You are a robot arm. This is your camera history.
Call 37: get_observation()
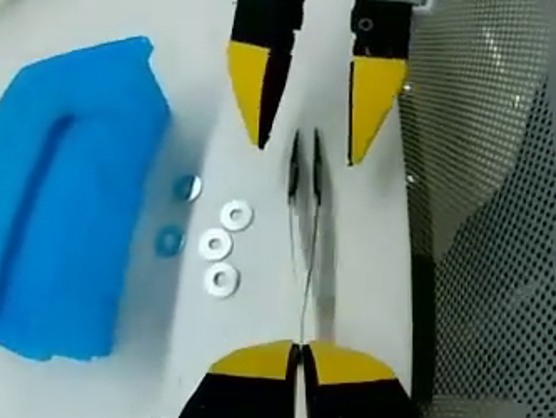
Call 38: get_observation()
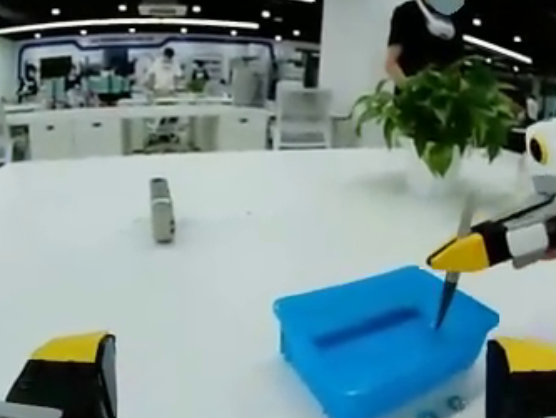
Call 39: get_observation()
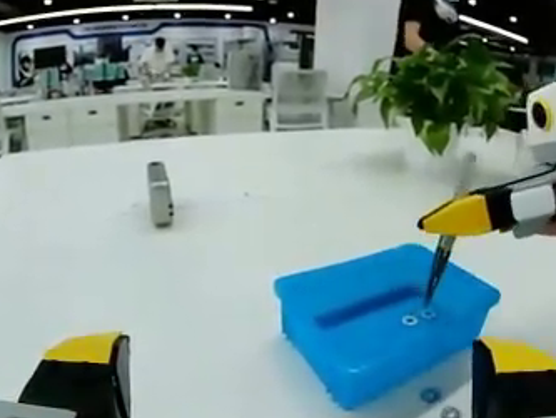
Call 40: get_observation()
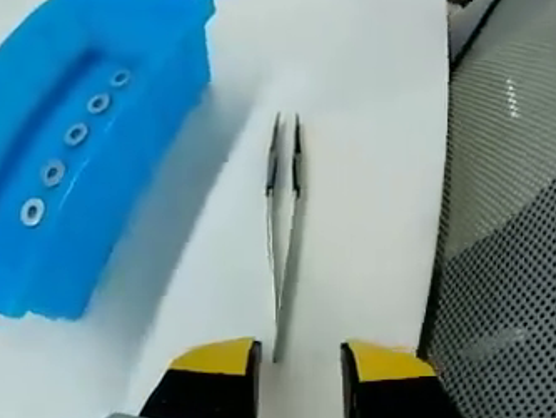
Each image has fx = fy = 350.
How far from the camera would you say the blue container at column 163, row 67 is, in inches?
5.4

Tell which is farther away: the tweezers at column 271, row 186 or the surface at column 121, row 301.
tweezers at column 271, row 186

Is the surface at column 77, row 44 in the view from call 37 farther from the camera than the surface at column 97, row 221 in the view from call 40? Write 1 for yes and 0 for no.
1

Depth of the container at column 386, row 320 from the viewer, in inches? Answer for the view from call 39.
12.3

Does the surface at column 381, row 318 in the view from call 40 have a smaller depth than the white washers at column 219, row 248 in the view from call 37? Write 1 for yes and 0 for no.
1

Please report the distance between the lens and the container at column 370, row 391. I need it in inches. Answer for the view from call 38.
7.9

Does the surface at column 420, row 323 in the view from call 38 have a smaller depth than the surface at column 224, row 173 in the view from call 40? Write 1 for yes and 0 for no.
0

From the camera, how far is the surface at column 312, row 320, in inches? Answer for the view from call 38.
12.0

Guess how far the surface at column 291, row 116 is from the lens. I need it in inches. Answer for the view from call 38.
115.6

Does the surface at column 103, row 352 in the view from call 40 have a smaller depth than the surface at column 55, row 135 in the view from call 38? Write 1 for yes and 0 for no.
1

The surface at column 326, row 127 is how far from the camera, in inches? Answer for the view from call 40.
7.2

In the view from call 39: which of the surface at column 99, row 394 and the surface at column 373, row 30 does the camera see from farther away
surface at column 373, row 30

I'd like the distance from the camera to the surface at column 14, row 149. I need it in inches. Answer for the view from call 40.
6.5

